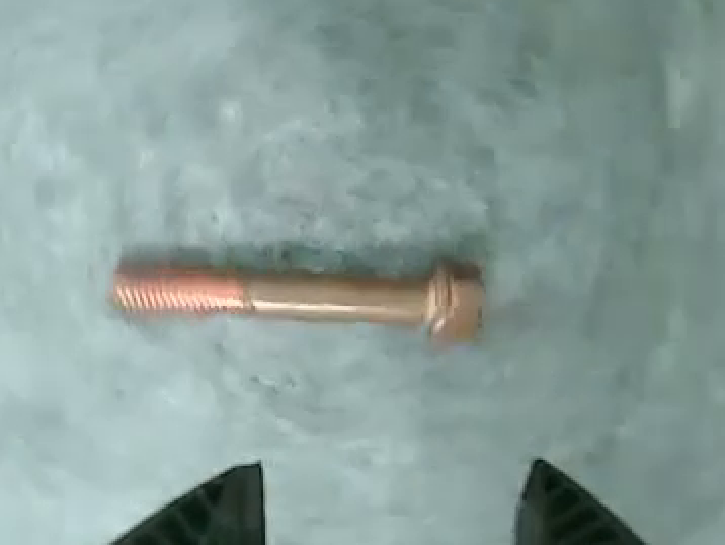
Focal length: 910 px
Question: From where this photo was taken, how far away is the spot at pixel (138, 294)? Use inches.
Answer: 7.5 in

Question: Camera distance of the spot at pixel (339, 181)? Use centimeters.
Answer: 18.5 cm

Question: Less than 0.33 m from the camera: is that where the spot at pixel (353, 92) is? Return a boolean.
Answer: true

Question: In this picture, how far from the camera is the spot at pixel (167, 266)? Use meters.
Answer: 0.189 m

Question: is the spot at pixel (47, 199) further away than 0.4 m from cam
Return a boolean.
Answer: false

